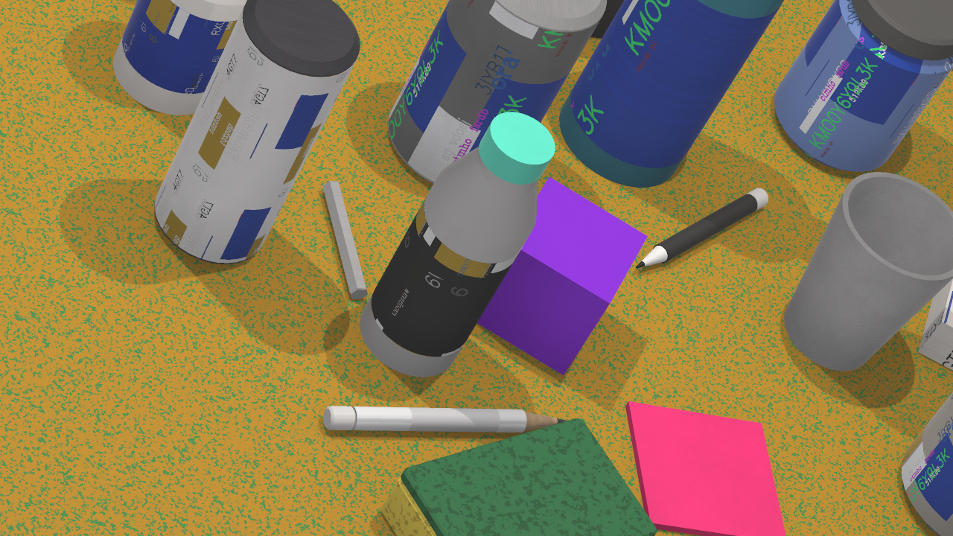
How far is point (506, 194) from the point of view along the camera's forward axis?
1281 mm

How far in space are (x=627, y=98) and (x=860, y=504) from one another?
227mm

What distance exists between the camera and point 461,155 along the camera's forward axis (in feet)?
4.66

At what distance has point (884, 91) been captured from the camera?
59.77 inches

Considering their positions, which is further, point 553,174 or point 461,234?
point 553,174

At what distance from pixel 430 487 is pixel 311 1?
0.21 m

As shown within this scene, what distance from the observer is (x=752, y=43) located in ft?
4.72

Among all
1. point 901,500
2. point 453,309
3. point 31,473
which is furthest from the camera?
point 901,500

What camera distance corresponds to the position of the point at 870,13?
1.50m

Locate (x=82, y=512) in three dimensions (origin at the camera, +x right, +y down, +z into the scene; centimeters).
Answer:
(-16.2, 10.1, 123.3)

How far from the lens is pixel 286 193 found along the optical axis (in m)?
1.33

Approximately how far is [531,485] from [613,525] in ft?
0.13

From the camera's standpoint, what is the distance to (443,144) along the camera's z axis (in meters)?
1.42

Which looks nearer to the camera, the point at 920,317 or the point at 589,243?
the point at 589,243

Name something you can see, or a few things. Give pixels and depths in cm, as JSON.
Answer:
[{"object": "pen", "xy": [433, 419], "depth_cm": 132.9}]

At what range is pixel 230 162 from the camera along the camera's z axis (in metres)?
1.30

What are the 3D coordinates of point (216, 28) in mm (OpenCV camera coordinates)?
(-119, -109, 1365)

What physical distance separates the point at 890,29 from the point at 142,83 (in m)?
0.38
